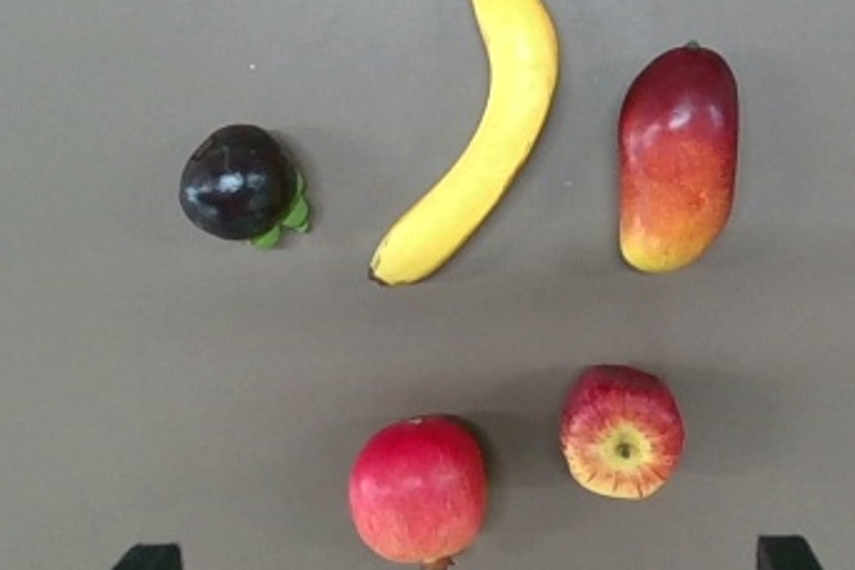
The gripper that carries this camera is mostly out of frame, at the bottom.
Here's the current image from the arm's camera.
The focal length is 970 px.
Q1. Looking at the gripper, is the apple at (x=621, y=433) off to its left or its right? Format: JSON
A1. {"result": "right"}

Q2. Report the depth value at the apple at (x=621, y=433). [inches] Format: JSON
A2. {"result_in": 20.2}

Q3. Along the line the hand is pointing, how far ahead of the fingertips does the yellow banana lie? [inches] Format: JSON
A3. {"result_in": 14.2}

Q4. Is the yellow banana rightward of where the gripper currently is? Format: JSON
A4. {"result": false}

Q5. wrist view, fingers at the yellow banana, up or down? Format: JSON
A5. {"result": "up"}

